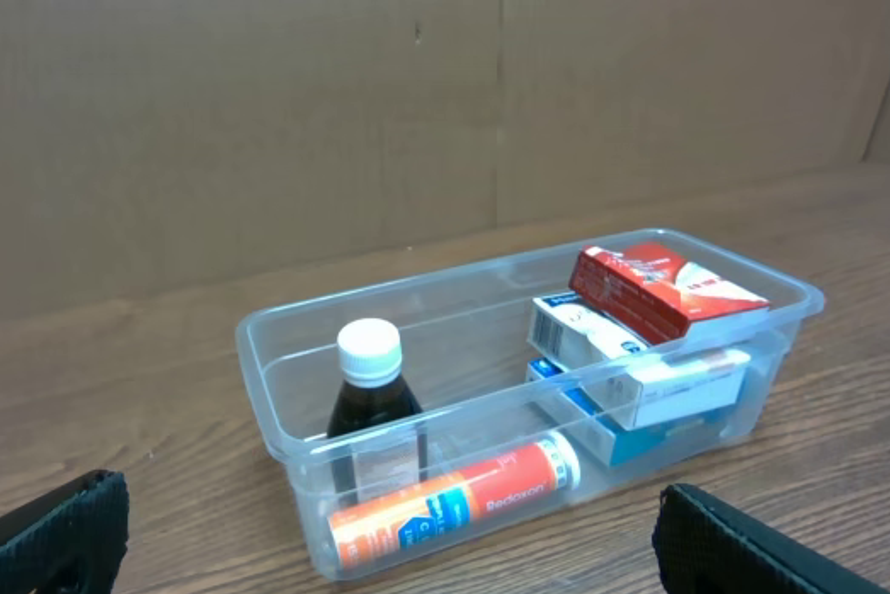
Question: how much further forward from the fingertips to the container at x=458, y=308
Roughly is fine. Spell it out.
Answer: Twenty-six centimetres

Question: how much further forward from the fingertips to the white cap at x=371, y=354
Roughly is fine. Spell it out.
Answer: Fifteen centimetres

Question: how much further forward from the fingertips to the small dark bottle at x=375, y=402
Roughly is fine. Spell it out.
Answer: Fifteen centimetres

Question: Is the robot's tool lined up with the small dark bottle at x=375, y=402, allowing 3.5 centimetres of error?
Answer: No

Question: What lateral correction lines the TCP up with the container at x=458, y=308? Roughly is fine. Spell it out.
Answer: Right: five centimetres

